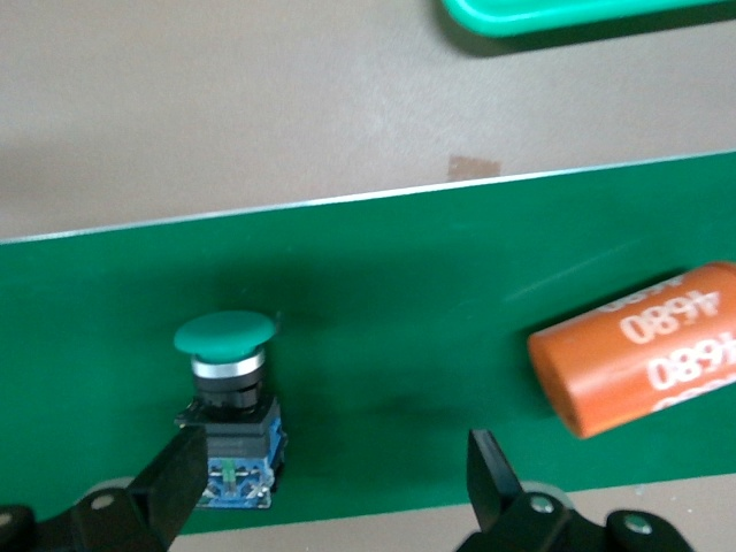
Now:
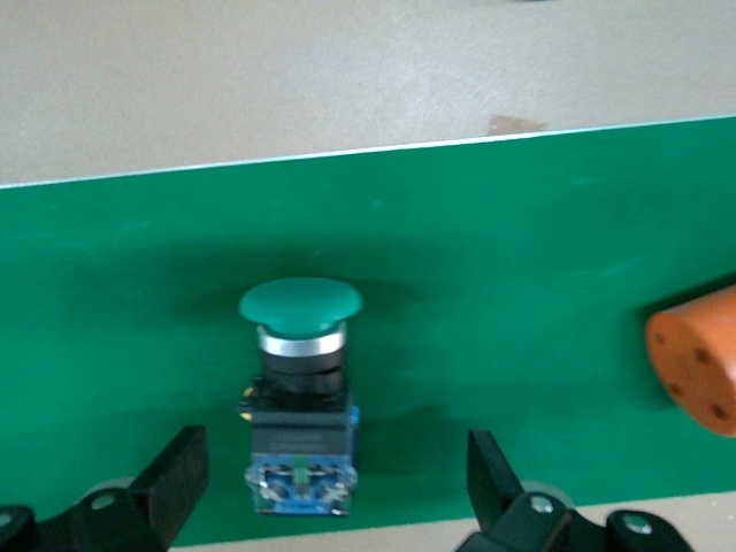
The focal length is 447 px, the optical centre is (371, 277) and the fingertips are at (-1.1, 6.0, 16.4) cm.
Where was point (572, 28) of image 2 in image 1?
[519, 79]
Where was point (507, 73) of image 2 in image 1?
[463, 119]
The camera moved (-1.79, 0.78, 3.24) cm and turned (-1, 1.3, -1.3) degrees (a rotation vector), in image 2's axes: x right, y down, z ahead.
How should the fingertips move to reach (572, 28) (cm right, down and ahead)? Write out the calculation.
Same point in image 1: (519, 79)
Lens distortion: small
Without the rotation = (519, 79) rotated by (1, -1.3, 1.3) degrees = (513, 74)
Shift in x = 513 - 572 = -59 px
Pixels from centre = 513 - 371 = 142 px
Depth = (focal length * move right - pixels from centre * move ahead) / shift = (447 * (-1.79) - 142 * 3.24) / (-59) = (-800.13 - 460.08) / (-59) = -1260.21 / (-59) = 21.4 cm
Right of the camera: about 9.8 cm
Down from the camera: about -12.1 cm
From the fingertips = (right, down, depth) - fingertips = (9.8, -12.1, 21.4) - (-1.1, 6.0, 16.4) = (10.9, -18.1, 5.0) cm
Would closing now pinch that exact spot? no
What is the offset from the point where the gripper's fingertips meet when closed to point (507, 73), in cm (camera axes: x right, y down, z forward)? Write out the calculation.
Same point in image 1: (463, 119)
Lens distortion: small
Without the rotation = (463, 119) rotated by (1, -1.3, 1.3) degrees = (457, 113)
Shift in x = 457 - 507 = -50 px
Pixels from centre = 457 - 371 = 86 px
Depth = (focal length * move right - pixels from centre * move ahead) / shift = (447 * (-1.79) - 86 * 3.24) / (-50) = (-800.13 - 278.64) / (-50) = -1078.77 / (-50) = 21.6 cm
Right of the camera: about 6.7 cm
Down from the camera: about -10.0 cm
From the fingertips = (right, down, depth) - fingertips = (6.7, -10.0, 21.6) - (-1.1, 6.0, 16.4) = (7.8, -16.0, 5.2) cm
Would closing now pinch that exact spot? no
